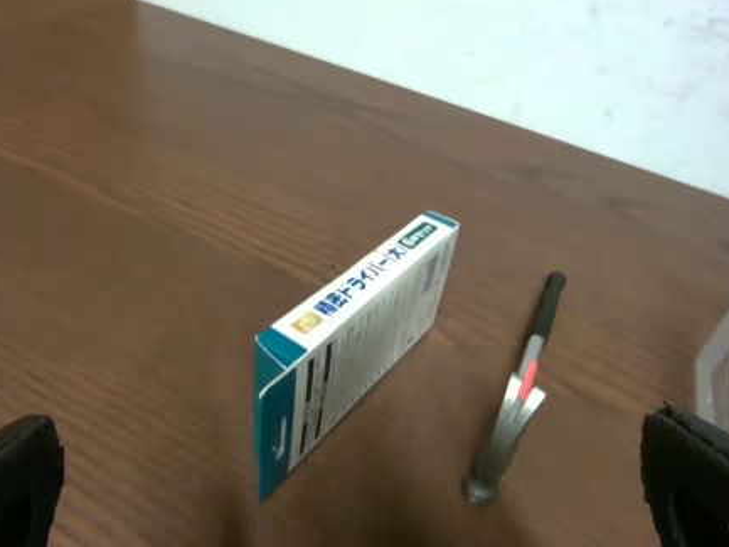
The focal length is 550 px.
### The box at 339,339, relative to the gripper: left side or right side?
Left for the box at 339,339.

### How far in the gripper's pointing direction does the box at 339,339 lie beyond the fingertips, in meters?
It's 0.115 m.

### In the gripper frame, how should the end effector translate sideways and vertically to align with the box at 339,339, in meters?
The gripper should go 0.012 m left and 0.062 m down.

